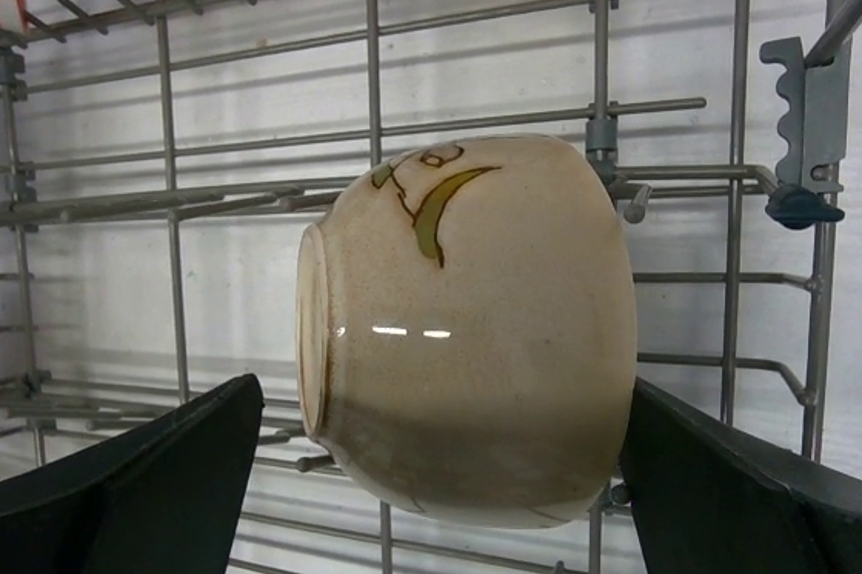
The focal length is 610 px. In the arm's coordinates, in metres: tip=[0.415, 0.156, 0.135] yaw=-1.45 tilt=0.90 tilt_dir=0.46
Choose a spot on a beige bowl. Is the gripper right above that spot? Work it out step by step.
Beige bowl: at (465, 294)
Where the gripper would land: (433, 391)
Offset right in the image ≈ 0.017 m
Offset up in the image ≈ 0.024 m
Image right, in the arm's axes = (cos(yaw), sin(yaw)) = (cos(-1.45), sin(-1.45)) = (0.121, -0.993)
Image up, in the arm's axes = (-sin(yaw), cos(yaw)) = (0.993, 0.121)
Move = offset right × image right + offset up × image up = 0.017 × (0.121, -0.993) + 0.024 × (0.993, 0.121) = (0.026, -0.014) m
New position = tip + move = (0.415, 0.156) + (0.026, -0.014) = (0.441, 0.142) m
Length of the move = √(0.026² + (-0.014)²) = 0.030 m
Lined up (within 0.02 m)? 0.030 ≥ 0.02, so no
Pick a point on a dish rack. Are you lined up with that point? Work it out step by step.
Dish rack: at (65, 408)
Where the gripper would land: (433, 391)
Offset right in the image ≈ -0.269 m
Offset up in the image ≈ -0.042 m
Image right, in the arm's axes = (cos(yaw), sin(yaw)) = (cos(-1.45), sin(-1.45)) = (0.121, -0.993)
Image up, in the arm's axes = (-sin(yaw), cos(yaw)) = (0.993, 0.121)
Move = offset right × image right + offset up × image up = -0.269 × (0.121, -0.993) + (-0.042) × (0.993, 0.121) = (-0.074, 0.262) m
New position = tip + move = (0.415, 0.156) + (-0.074, 0.262) = (0.341, 0.418) m
Length of the move = √((-0.074)² + 0.262²) = 0.272 m
Lined up (within 0.02 m)? 0.272 ≥ 0.02, so no
